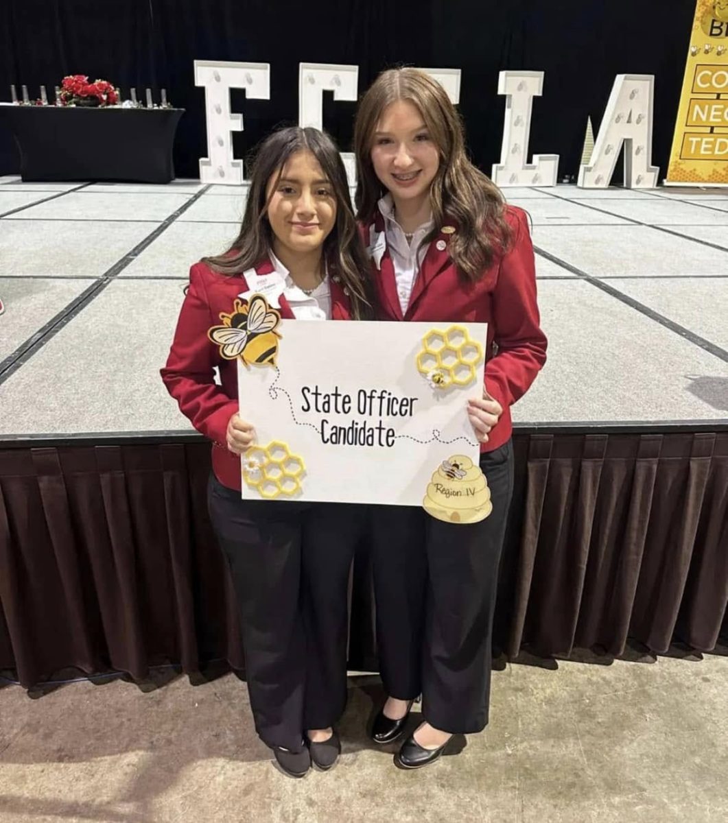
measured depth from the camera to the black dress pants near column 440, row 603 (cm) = 255.8
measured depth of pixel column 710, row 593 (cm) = 321.7
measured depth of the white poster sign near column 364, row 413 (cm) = 226.1
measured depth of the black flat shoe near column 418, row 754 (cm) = 279.6
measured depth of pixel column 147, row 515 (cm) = 292.3
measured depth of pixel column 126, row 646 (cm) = 309.7
